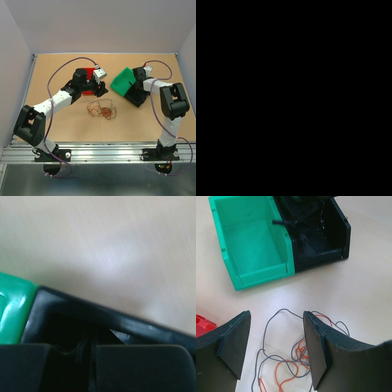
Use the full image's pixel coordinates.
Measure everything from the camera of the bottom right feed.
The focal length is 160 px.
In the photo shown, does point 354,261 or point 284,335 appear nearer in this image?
point 284,335

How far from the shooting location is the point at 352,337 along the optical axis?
32.1cm

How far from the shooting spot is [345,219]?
12.80 inches

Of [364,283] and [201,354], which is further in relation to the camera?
[364,283]

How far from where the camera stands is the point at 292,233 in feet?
0.96

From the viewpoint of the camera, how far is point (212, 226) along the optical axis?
0.36 meters

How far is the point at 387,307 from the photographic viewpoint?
35.2cm

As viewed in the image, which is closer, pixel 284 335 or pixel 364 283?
pixel 284 335

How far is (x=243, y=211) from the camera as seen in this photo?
0.35m

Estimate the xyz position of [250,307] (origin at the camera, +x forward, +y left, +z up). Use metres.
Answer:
(0.314, 0.087, -0.027)

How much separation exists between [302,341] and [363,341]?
121 millimetres

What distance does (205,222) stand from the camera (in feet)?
1.20

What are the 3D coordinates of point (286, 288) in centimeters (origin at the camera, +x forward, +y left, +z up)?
(33.7, 1.6, 1.1)

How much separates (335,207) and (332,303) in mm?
200

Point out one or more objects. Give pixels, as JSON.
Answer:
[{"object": "cables", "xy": [291, 361]}]

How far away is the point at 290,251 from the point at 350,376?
0.26 metres

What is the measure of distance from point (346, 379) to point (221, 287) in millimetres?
313

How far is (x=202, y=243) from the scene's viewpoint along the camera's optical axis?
34.6 cm
